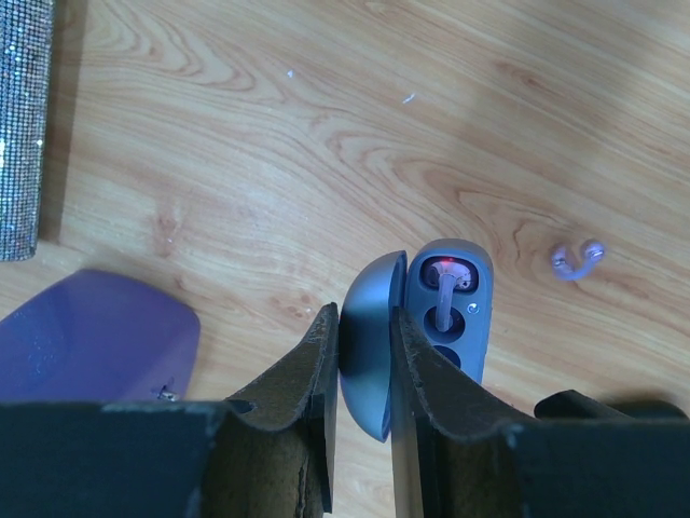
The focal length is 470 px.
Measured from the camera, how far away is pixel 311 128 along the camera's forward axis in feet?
0.84

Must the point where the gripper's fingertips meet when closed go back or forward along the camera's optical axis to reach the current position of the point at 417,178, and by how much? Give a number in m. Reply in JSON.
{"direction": "forward", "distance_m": 0.109}

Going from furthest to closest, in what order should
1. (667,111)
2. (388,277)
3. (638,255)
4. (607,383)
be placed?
(607,383) → (638,255) → (667,111) → (388,277)

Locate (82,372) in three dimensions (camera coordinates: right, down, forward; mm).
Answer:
(-124, 54, 226)

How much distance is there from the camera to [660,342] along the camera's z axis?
27.0cm

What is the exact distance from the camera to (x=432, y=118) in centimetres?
24.8

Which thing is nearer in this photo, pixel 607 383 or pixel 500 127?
pixel 500 127

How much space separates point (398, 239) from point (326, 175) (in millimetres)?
55

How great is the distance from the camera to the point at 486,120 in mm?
246

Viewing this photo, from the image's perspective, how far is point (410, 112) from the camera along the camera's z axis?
0.25 meters

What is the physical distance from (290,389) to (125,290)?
231mm

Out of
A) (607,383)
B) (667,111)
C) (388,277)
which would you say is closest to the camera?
(388,277)

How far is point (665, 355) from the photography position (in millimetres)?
272

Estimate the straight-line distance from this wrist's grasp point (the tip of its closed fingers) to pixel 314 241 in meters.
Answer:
0.13

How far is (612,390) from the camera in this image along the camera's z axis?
0.28 meters

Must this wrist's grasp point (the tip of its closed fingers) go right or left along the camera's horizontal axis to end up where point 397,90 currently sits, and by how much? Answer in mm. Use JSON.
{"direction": "right", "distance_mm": 21}

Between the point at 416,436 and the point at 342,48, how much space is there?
226mm

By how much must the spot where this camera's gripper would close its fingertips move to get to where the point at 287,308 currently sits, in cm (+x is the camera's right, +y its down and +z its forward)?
(-4.2, 1.1, 13.9)

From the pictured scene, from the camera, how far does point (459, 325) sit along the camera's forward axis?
14.5 centimetres

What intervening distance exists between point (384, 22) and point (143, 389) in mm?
226

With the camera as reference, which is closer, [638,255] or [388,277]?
[388,277]

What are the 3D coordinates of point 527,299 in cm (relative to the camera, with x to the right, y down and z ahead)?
(10.9, 2.4, 27.1)

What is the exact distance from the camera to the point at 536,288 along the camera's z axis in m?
0.27

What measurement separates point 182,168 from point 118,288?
0.08m

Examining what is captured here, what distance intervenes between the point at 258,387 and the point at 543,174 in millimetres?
219

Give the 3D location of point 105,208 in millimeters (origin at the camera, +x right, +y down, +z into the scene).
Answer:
(-141, -29, 282)

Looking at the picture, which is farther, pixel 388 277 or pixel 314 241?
pixel 314 241
